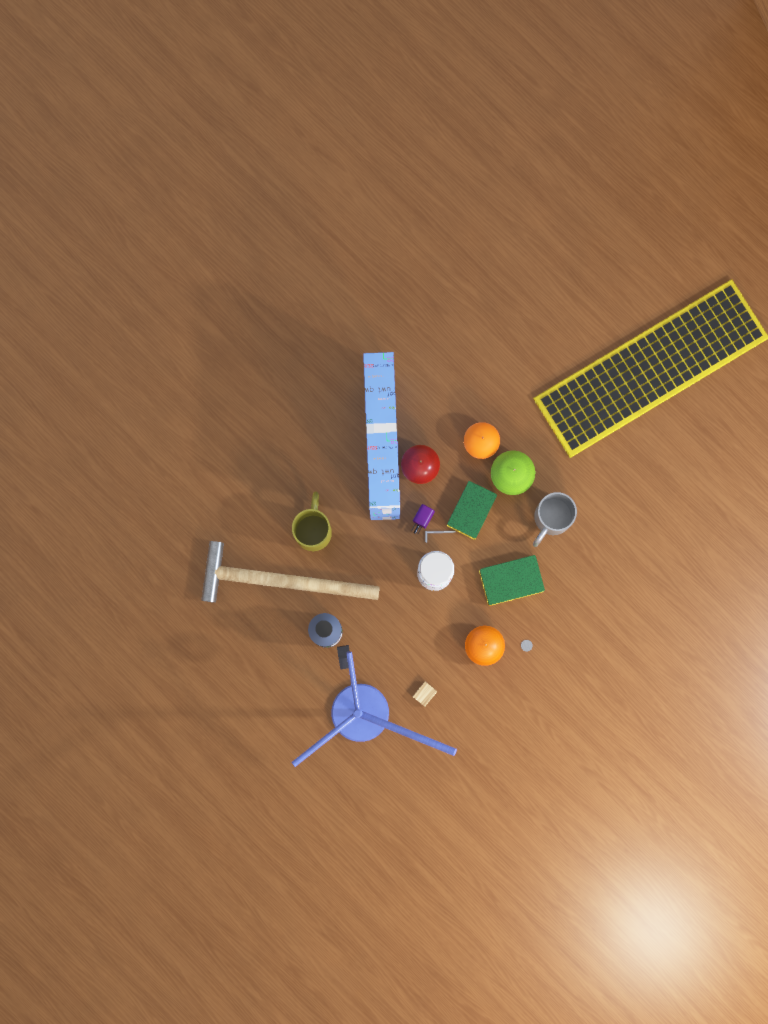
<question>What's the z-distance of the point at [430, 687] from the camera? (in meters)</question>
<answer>3.29 metres.</answer>
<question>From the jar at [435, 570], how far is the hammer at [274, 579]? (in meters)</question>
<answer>0.31 metres.</answer>
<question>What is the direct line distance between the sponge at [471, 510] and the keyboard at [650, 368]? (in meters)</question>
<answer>0.43 metres.</answer>
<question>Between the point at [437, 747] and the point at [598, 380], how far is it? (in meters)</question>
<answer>0.77 metres.</answer>
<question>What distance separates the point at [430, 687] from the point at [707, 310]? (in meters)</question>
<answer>0.87 metres.</answer>
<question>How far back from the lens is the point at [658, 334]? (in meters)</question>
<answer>3.36 metres.</answer>
